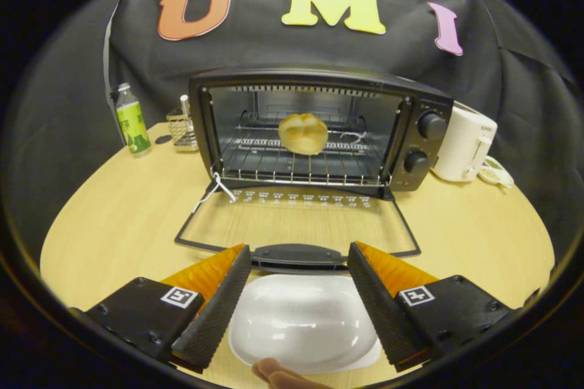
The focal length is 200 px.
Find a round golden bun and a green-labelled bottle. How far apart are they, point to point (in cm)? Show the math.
Round golden bun: at (301, 128), depth ≈ 25.6 cm
Green-labelled bottle: at (133, 128), depth ≈ 34.6 cm
Gap in the image plane ≈ 39.2 cm
Depth gap = 34.6 − 25.6 = 9.0 cm
Straight-line distance = √(gap in the image plane² + depth gap²) = √(39.2² + 9.0²) = 40.2 cm
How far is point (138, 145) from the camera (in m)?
0.38
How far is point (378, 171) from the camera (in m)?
0.27
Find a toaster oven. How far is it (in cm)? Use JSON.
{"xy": [317, 196], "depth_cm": 30.1}
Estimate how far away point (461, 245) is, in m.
0.20
